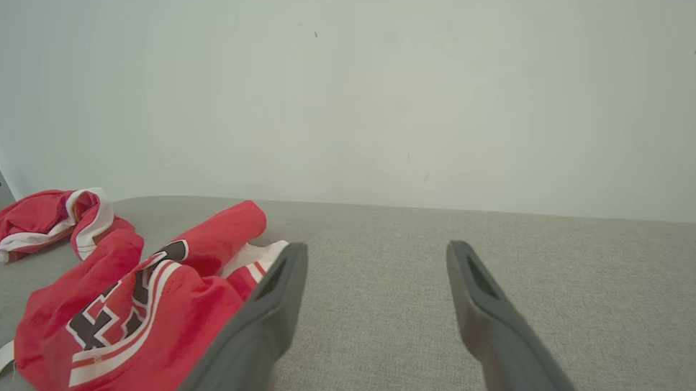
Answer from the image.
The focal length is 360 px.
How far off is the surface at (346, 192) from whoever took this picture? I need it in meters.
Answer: Approximately 0.688 meters.
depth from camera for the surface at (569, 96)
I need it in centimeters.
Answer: 51.5 centimeters from the camera.
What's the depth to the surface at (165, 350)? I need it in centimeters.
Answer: Looks like 21.1 centimeters.
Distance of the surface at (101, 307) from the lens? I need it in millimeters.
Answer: It's roughly 231 millimeters from the lens.
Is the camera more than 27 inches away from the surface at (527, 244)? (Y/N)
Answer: N
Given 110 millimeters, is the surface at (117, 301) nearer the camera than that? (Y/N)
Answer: N
